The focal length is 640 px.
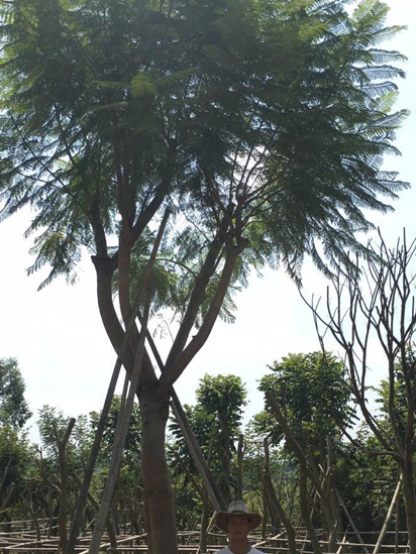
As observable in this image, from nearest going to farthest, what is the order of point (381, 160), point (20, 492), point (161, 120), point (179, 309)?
point (161, 120) < point (381, 160) < point (179, 309) < point (20, 492)

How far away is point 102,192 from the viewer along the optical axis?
5839 mm

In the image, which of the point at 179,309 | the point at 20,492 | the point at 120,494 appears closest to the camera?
the point at 179,309

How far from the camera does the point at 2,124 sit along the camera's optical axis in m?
5.65

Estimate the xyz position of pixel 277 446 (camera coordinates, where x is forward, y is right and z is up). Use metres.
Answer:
(13.73, 1.48, -3.64)

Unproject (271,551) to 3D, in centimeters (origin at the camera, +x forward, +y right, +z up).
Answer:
(999, 99, -432)

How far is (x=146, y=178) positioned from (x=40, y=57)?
1.28m

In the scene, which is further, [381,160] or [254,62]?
[381,160]

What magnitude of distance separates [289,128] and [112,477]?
320 cm

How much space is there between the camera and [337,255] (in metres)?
6.33

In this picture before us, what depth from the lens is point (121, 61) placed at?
5399 mm

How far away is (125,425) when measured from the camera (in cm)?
471

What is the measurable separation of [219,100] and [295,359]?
8.92 m

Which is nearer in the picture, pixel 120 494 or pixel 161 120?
pixel 161 120

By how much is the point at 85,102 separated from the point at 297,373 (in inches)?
346

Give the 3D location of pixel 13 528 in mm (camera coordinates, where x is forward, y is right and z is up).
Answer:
(20602, -6399, -8281)

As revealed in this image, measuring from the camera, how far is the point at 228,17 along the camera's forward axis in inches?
195

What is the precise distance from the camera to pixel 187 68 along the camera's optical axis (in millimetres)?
5396

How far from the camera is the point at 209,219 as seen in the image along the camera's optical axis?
6580mm

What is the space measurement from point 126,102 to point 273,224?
85.4 inches

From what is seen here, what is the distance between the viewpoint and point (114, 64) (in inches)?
214

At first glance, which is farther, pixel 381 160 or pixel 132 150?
pixel 381 160

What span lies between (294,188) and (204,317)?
1580mm
